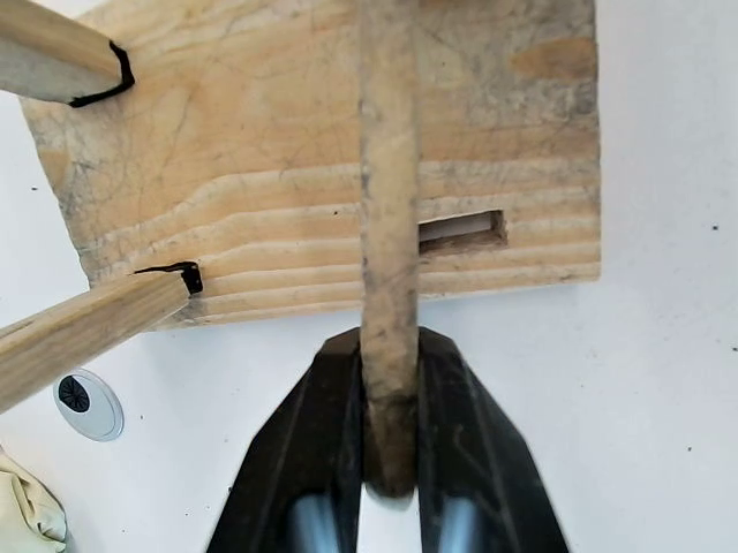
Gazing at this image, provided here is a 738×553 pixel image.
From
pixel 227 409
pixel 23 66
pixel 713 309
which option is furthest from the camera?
pixel 227 409

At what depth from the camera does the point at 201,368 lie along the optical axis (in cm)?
21.0

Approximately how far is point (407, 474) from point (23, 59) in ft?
0.508

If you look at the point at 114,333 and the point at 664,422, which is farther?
the point at 664,422

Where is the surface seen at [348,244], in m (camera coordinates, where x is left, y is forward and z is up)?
(0.012, 0.133, 0.022)

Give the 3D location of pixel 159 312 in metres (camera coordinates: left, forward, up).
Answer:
(0.077, 0.123, -0.004)

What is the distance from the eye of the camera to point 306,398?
6.4 cm

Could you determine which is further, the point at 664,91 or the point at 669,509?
the point at 669,509

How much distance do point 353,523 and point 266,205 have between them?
110 millimetres

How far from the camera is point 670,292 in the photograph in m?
0.142

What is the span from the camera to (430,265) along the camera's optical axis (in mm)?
126

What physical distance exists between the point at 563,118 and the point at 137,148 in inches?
6.04

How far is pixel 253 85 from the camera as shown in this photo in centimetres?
12.2

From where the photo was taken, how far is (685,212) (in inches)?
5.22

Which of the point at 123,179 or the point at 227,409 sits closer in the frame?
the point at 123,179

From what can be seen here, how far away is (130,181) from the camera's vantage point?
0.143 metres

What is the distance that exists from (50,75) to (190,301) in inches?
3.45

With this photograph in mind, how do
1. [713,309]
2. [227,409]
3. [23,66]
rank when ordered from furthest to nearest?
1. [227,409]
2. [713,309]
3. [23,66]

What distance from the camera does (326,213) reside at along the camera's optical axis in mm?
130

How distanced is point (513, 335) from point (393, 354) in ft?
0.359

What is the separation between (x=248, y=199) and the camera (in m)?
0.134

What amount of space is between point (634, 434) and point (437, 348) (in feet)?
0.494

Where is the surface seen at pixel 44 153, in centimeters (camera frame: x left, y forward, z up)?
(13.2, 13.6, 5.9)
